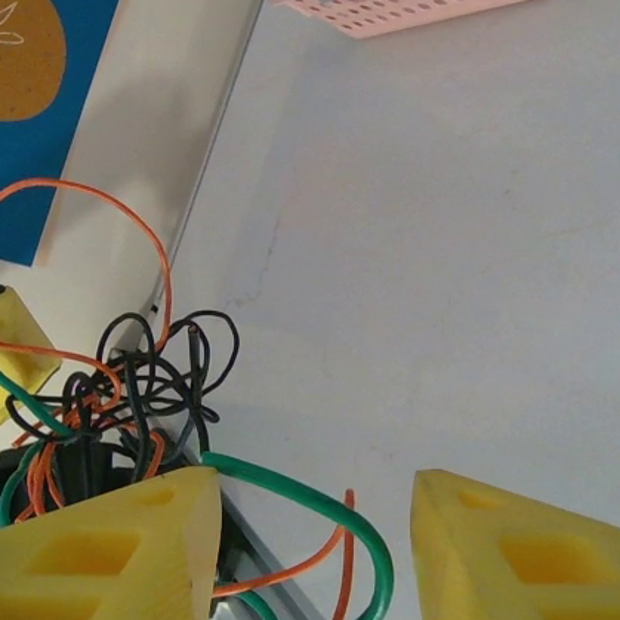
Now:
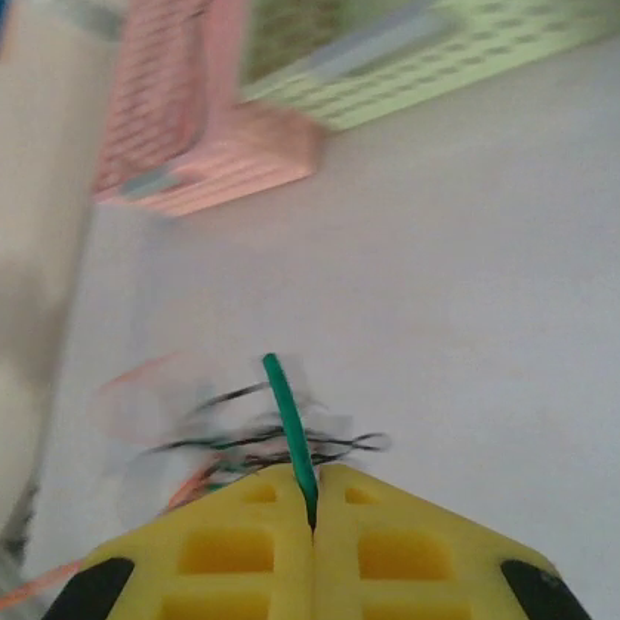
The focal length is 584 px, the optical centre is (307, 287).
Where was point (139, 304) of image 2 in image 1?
[294, 135]
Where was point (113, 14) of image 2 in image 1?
out of view
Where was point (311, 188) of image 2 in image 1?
[550, 13]
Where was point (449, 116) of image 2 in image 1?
out of view
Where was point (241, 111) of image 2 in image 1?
out of view
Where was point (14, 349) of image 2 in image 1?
[151, 166]
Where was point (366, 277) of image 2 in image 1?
[611, 132]
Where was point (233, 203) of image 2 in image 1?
[432, 27]
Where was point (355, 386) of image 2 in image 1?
[565, 264]
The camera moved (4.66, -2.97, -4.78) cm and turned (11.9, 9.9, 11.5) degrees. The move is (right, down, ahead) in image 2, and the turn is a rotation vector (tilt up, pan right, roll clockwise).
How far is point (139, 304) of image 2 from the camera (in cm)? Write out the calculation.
Match in image 1: (294, 135)
Lens distortion: small
With the camera's turn undone = (294, 135) rotated by (-11.9, -9.9, -11.5) degrees = (176, 273)
Disparity in x = 176 − 139 = 37 px
Pixels from centre = 176 − 307 = -131 px
Depth = (focal length × move right − pixels from centre × move ahead) / disparity = (584 × 4.66 − (-131) × (-4.78)) / 37 = (2721.44 − 626.18) / 37 = 2095.26 / 37 = 56.6 cm
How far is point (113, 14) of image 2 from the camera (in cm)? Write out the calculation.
Match in image 1: out of view, so can't triangulate
Depth ≈ 83.3 cm
